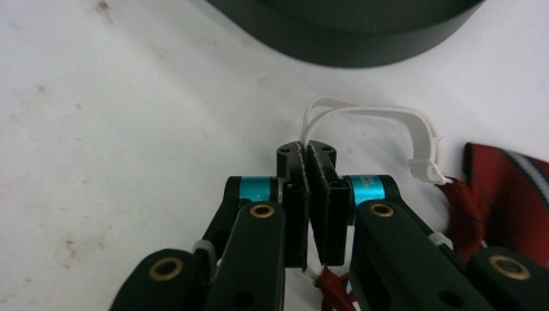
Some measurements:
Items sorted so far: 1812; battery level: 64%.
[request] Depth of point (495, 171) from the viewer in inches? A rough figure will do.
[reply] 5 inches
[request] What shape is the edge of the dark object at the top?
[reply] Its visible edge is curved and rounded.
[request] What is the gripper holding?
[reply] It is holding a thin white cord or strap between its fingers.
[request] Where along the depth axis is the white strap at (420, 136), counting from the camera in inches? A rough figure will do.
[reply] 5 inches
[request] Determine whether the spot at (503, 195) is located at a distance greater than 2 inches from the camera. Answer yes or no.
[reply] yes
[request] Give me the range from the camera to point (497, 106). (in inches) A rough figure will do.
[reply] 5 inches
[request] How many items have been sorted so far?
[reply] So far, 1812 items have been sorted.
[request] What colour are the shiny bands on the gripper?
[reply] Bright blue
